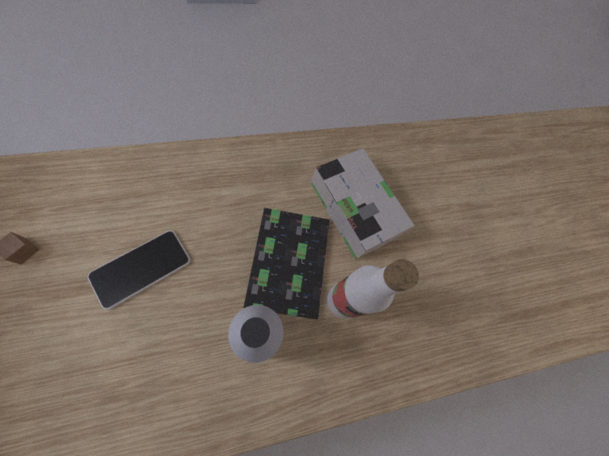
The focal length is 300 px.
Prompt: Camera distance of the box near (x=360, y=203) (cm)? Leave out the unit.
Response: 50.9

Prompt: In three-dimensional space, how far apart are the box near (x=360, y=203) and the point at (x=390, y=277) (cm)? Leave out the unit.
Response: 23.7

Prompt: whats closer to the camera the cube near (x=17, y=248) or the bottle near (x=371, y=289)
Response: bottle

